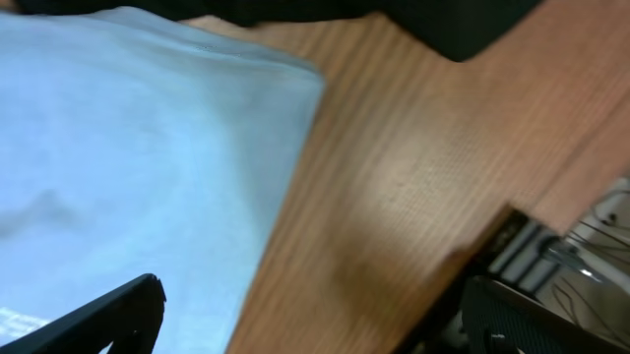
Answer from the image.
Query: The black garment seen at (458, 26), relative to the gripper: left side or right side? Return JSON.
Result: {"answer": "right"}
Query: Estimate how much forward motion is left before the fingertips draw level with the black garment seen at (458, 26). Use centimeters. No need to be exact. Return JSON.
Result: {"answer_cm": 14}
